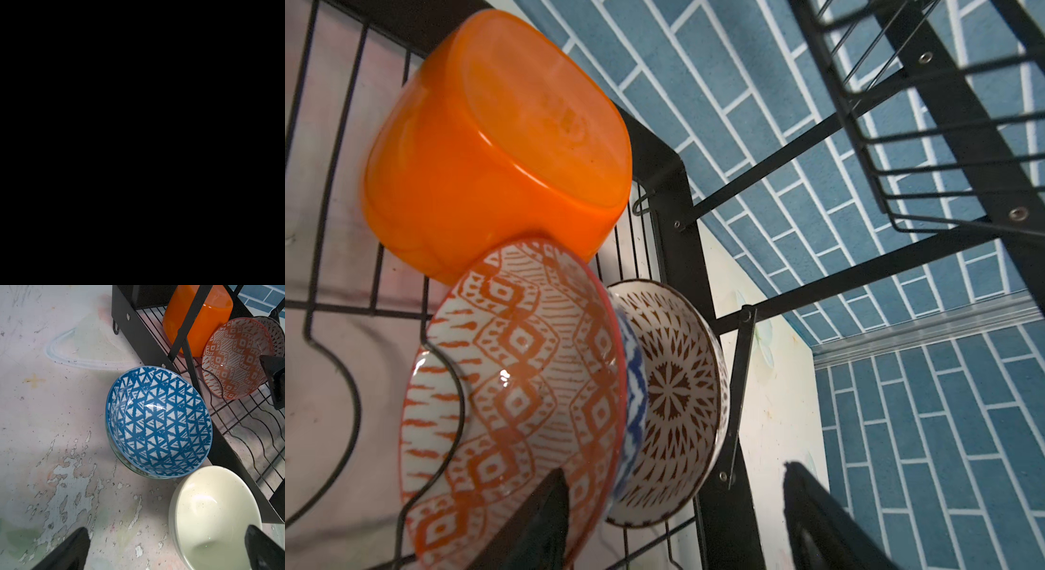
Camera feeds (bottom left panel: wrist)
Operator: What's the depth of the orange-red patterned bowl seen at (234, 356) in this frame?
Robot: Around 28 cm.
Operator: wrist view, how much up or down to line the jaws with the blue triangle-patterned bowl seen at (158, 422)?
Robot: 1 cm up.
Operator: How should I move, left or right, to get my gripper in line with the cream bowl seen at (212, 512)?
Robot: Right.
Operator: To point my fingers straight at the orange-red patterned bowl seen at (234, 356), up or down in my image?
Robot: Up.
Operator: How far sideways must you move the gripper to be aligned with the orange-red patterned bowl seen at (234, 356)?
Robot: 13 cm right.
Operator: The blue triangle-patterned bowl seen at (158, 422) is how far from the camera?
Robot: Around 21 cm.
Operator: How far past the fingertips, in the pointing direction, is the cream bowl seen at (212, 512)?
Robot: Around 10 cm.
